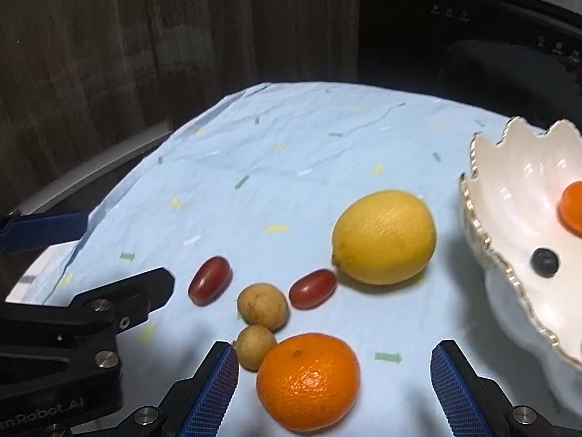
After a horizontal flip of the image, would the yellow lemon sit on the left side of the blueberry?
no
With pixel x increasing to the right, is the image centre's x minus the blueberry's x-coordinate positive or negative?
negative
